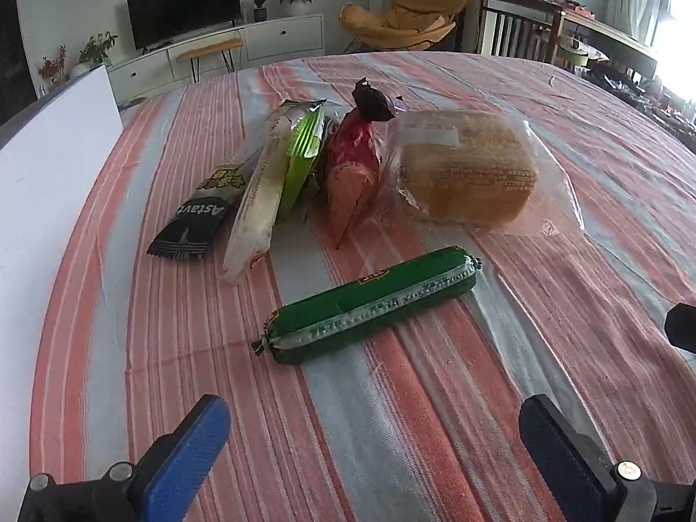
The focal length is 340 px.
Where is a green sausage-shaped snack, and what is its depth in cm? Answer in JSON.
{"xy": [332, 318], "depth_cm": 12.6}
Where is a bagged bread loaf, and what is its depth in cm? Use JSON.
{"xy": [465, 167], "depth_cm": 15.8}
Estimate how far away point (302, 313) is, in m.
0.127
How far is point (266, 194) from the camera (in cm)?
15.4
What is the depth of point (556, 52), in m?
1.347
